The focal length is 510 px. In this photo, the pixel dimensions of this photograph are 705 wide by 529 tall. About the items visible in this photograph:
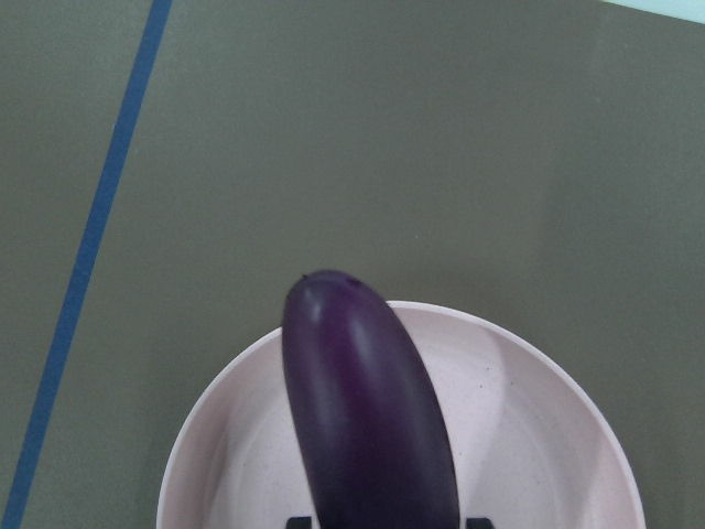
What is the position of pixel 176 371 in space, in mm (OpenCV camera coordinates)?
(-87, 52, 252)

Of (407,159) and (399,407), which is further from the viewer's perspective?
(407,159)

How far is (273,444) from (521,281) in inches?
5.43

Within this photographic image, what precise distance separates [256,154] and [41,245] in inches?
4.79

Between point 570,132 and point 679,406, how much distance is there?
5.20 inches

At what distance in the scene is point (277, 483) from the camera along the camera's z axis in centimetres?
23.9

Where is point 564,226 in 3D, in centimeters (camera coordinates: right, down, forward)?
(9.7, -1.9, 23.5)

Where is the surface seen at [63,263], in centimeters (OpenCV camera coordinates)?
(-14.8, -0.1, 26.1)

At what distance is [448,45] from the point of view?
245 millimetres

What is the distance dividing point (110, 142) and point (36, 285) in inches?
3.27

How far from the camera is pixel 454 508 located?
13.7cm

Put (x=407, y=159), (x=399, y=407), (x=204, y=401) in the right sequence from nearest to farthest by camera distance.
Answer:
(x=399, y=407) → (x=204, y=401) → (x=407, y=159)

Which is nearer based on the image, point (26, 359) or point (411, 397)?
point (411, 397)

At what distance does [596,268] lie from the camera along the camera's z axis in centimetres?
23.2

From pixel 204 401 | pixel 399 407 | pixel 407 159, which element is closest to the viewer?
pixel 399 407

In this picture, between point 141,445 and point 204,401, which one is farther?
point 141,445

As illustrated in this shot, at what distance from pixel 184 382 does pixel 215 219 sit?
8.2 centimetres

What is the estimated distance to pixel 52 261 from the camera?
0.262 meters

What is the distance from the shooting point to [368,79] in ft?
0.814

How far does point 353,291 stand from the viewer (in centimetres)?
14.5

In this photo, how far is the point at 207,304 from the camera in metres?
0.252

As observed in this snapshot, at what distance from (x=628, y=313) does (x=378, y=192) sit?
0.126 meters

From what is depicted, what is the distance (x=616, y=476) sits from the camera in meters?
0.203
